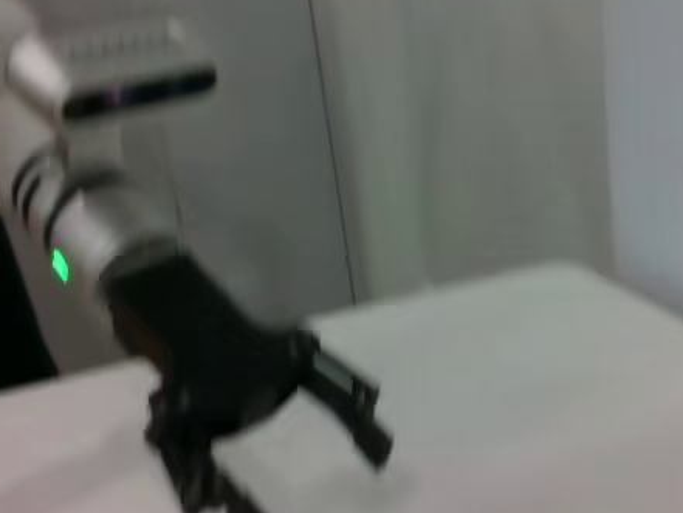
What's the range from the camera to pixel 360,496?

Approximately 0.587 m

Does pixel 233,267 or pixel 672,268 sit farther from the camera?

Pixel 233,267

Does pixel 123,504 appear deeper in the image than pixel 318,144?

No

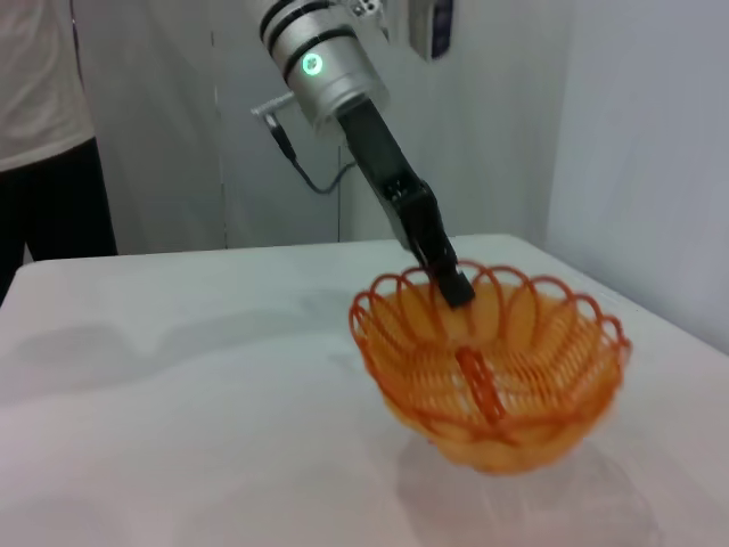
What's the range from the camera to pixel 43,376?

Approximately 0.522 m

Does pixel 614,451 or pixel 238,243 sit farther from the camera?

Pixel 238,243

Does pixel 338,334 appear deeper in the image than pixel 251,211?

No

